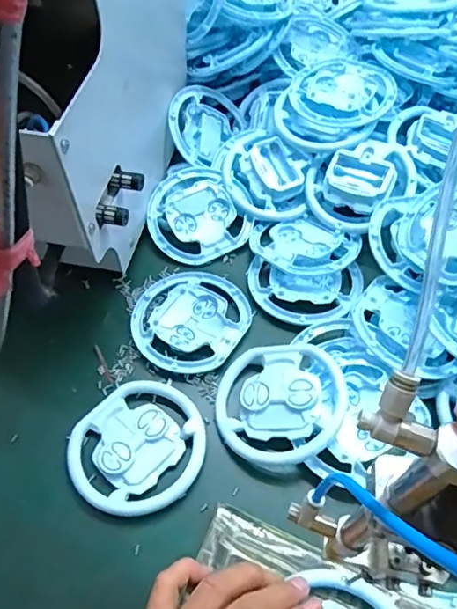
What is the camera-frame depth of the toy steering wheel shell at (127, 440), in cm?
41.9
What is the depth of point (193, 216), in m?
0.542
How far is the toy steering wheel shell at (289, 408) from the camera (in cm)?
42.7
